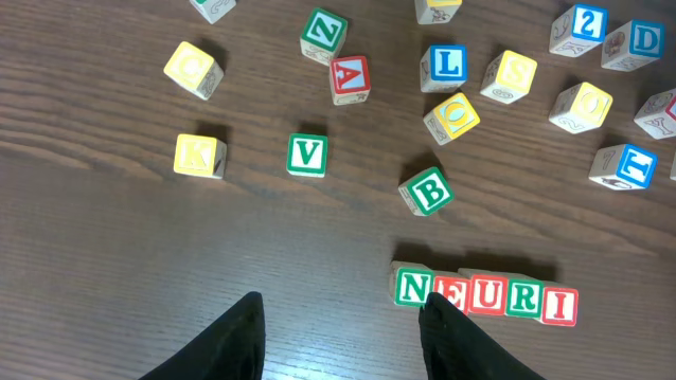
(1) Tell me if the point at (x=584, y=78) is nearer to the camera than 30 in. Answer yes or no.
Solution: Yes.
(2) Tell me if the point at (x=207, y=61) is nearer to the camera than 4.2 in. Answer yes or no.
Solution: No.
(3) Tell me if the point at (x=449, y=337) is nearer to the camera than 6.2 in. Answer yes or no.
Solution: Yes.
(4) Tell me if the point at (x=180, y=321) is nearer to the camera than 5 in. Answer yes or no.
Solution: No.
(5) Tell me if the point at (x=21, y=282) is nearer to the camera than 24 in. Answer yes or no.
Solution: Yes.
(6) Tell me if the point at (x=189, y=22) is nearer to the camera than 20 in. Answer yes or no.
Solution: Yes.
